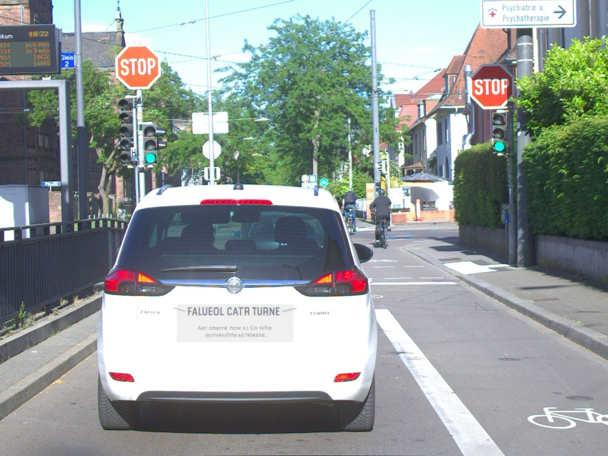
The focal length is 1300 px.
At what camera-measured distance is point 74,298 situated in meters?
15.3

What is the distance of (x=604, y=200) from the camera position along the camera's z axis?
19.3m

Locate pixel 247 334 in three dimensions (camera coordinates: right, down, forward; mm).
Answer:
(-339, 640, 7892)

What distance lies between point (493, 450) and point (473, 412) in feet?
4.83

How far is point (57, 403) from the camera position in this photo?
9.79 metres

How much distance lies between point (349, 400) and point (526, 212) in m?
19.1

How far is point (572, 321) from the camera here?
49.2 feet

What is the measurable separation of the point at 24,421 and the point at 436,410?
2977 millimetres

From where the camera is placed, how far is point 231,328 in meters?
7.75

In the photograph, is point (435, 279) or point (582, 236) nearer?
point (582, 236)

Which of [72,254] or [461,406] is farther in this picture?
[72,254]

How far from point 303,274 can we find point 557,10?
1804 centimetres

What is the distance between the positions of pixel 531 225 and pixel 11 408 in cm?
2045

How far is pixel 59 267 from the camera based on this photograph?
14.2 metres

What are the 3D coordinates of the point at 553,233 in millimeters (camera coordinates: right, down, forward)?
(4646, 94, 24204)

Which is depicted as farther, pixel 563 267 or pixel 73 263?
pixel 563 267

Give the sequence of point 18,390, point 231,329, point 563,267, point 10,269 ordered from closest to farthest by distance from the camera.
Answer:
1. point 231,329
2. point 18,390
3. point 10,269
4. point 563,267

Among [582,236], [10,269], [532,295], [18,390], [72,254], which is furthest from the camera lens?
[582,236]

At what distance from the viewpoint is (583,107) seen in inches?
856

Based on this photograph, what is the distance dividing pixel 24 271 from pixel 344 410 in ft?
18.1

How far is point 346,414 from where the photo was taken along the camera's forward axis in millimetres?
8459

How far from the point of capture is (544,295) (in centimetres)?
1864

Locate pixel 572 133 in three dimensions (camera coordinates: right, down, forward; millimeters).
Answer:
(4434, -1557, 21497)
